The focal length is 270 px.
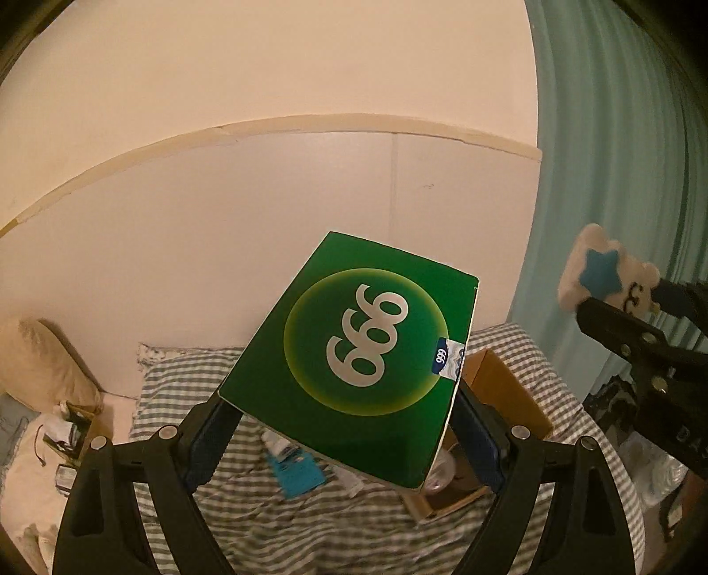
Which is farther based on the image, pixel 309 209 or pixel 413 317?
pixel 309 209

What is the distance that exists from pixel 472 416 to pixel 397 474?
3.3 centimetres

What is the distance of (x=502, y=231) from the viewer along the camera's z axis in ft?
1.567

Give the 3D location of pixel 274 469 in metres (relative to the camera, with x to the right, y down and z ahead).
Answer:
(-0.112, 0.268, 0.368)

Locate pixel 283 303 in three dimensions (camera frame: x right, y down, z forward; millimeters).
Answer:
(-21, 1, 94)

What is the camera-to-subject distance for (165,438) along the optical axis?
0.207 ft

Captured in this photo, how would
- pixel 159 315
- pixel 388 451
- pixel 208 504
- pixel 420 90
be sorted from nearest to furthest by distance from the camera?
pixel 388 451
pixel 208 504
pixel 420 90
pixel 159 315

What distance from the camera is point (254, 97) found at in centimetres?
31.4

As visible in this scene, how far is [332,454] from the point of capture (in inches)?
2.64

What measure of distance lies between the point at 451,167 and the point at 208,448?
0.490 m

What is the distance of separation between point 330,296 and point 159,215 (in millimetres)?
453

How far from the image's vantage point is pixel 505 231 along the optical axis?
0.478 metres

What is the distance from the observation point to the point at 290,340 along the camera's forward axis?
0.086m

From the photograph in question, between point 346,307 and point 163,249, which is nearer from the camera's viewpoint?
point 346,307

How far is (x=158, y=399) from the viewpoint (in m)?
0.391

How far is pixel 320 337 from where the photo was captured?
0.087m

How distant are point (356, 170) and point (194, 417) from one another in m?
0.410
